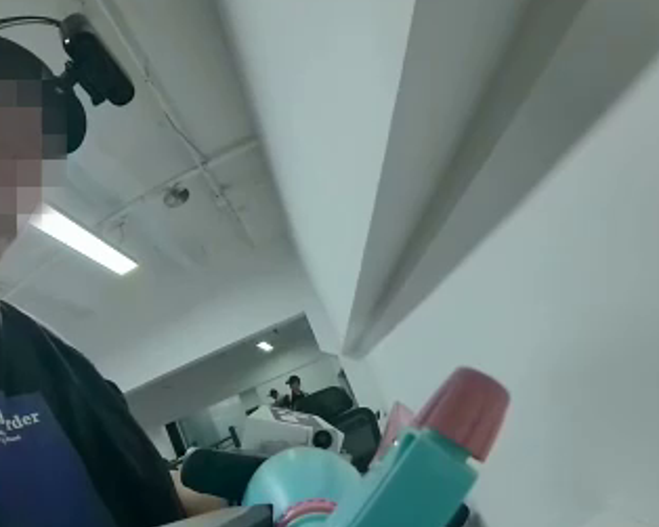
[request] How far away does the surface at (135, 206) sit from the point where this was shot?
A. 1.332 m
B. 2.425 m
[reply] B
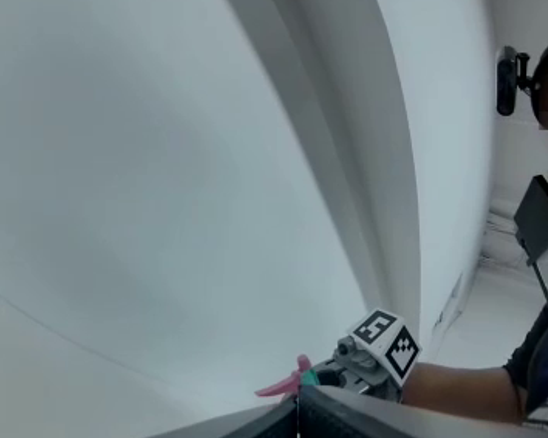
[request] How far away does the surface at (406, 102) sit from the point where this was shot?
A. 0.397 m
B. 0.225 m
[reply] A
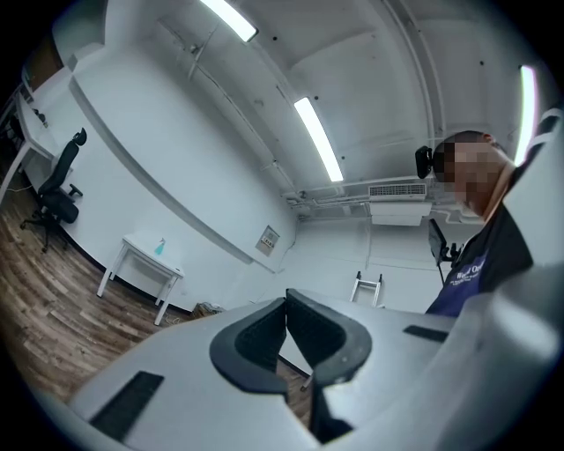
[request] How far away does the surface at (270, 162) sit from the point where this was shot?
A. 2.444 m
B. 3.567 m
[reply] A
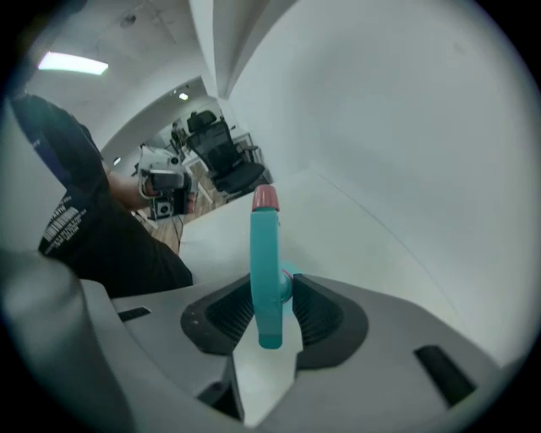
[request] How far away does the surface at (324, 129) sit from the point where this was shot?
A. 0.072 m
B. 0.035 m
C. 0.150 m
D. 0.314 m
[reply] D
